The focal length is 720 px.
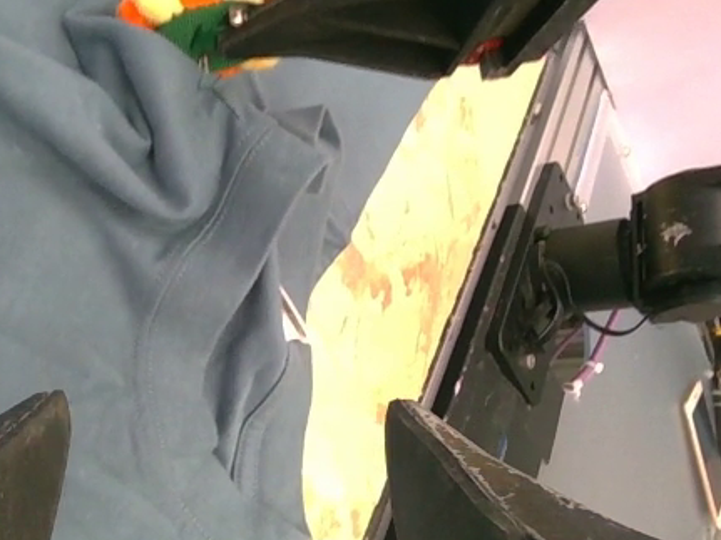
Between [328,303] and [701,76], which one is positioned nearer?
[328,303]

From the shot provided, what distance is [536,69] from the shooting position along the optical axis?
62.9cm

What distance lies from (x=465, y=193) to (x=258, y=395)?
0.253 m

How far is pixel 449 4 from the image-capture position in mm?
232

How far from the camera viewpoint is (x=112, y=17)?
0.240 metres

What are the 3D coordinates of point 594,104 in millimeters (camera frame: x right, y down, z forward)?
(220, -158, 732)

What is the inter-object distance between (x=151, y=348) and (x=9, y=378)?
56 mm

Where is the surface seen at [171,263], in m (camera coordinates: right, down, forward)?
(-0.070, -0.002, 0.261)

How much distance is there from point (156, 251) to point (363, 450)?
161 millimetres

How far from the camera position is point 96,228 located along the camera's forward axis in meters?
0.240

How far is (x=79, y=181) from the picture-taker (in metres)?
0.235

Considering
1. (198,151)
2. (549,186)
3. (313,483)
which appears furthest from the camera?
(549,186)

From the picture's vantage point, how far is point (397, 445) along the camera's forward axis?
13.3 centimetres

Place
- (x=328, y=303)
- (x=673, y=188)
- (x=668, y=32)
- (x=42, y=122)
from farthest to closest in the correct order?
(x=668, y=32) → (x=673, y=188) → (x=328, y=303) → (x=42, y=122)

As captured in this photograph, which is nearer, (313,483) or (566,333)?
(313,483)

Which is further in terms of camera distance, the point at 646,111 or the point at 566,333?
the point at 646,111

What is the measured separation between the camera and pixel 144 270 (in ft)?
0.833

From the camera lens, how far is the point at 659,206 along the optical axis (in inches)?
19.08

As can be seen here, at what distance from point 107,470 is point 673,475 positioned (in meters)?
0.683

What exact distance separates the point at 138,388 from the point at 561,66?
0.548 metres

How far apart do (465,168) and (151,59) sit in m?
0.297

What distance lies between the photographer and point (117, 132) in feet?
0.771

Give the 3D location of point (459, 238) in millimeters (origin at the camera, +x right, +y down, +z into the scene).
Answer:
(61, -20, 476)
